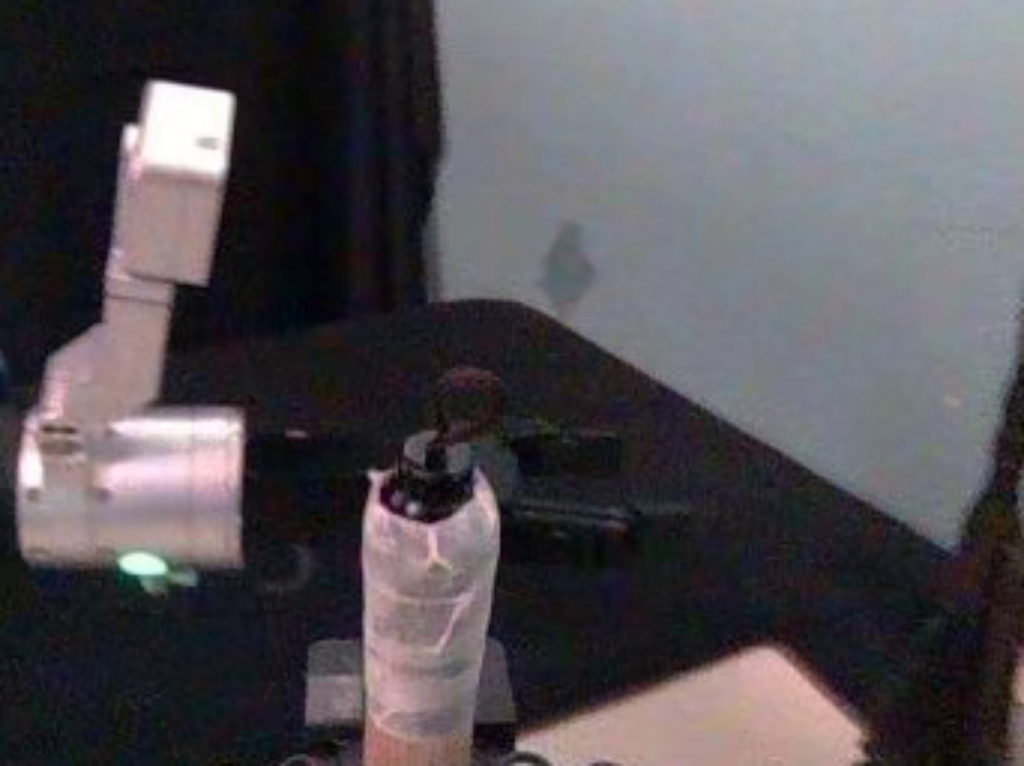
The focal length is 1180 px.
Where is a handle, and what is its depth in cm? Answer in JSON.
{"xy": [426, 614], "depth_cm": 12.0}
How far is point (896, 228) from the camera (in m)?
0.602
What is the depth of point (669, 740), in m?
0.477
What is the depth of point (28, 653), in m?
0.551
